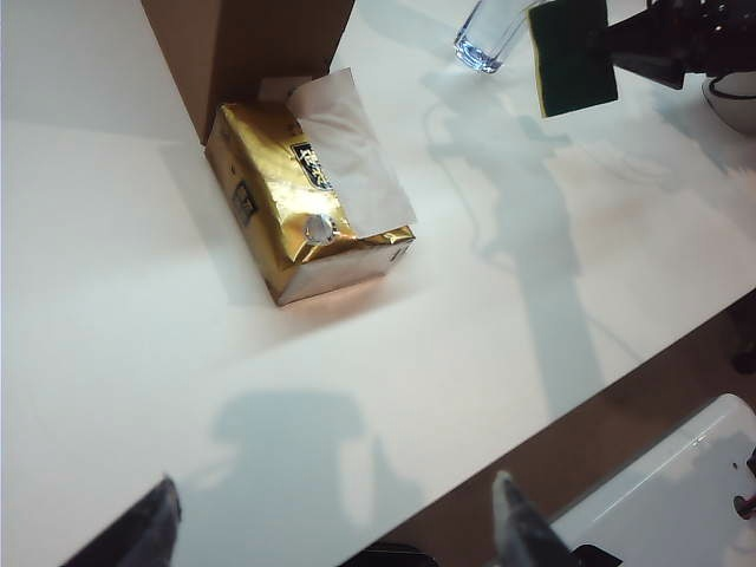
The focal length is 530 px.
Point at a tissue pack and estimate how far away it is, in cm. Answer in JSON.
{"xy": [308, 251], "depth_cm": 34.3}
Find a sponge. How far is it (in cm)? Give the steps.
Position in the image: (573, 70)
Opposite edges: (535, 60), (608, 50)
Span in the image = sqrt((608 - 535)**2 + (60 - 50)**2) = 74 px
Real span ~ 6.4 cm
Depth = focal length * real span / span in the image = 530 * 6.4 / 74 = 45.8 cm
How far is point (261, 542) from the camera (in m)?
0.309
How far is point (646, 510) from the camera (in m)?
0.441
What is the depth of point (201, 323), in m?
0.352
